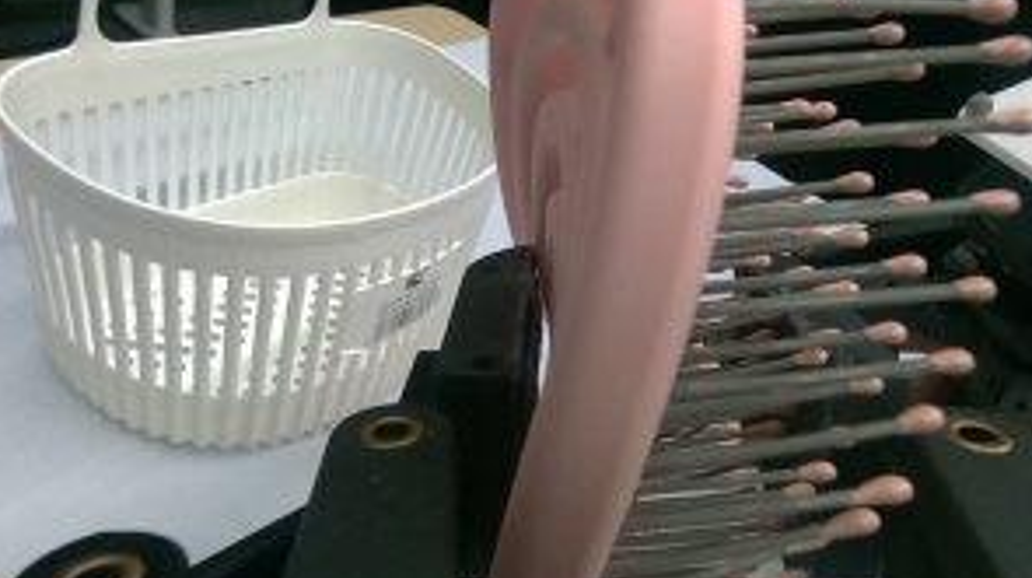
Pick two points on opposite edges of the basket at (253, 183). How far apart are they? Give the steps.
True span ~ 16.8 cm
Opposite edges: (52, 361), (375, 25)
Span in pixels = sqrt((375 - 52)**2 + (361 - 25)**2) = 466 px
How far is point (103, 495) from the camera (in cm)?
23.2
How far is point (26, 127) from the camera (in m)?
0.22
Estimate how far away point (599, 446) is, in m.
0.06
